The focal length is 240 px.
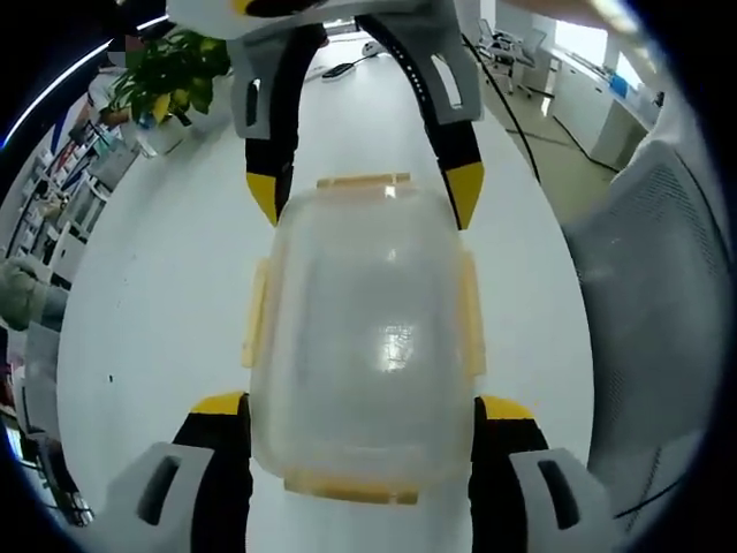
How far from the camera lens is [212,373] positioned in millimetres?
184

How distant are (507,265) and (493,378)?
9.8 centimetres

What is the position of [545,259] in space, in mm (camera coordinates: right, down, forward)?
(173, -24, 186)

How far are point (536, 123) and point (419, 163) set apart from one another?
2.461 m

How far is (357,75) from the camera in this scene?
0.416 metres

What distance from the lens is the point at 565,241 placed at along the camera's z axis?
0.192 m

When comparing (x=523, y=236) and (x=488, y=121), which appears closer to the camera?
(x=523, y=236)

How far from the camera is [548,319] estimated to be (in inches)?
6.48

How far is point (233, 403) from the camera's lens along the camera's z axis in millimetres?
84

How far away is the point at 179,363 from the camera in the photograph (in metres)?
0.192

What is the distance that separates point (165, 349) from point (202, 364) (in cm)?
7.0

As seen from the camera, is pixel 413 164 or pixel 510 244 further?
pixel 413 164

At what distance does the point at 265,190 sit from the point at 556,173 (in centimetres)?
201.0

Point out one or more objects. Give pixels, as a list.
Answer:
- container [359, 346]
- white table [150, 288]

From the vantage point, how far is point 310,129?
0.317 m

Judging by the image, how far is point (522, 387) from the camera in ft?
0.486

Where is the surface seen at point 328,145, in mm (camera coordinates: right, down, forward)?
(-49, -188, 288)

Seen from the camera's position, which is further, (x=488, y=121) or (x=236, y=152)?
(x=236, y=152)
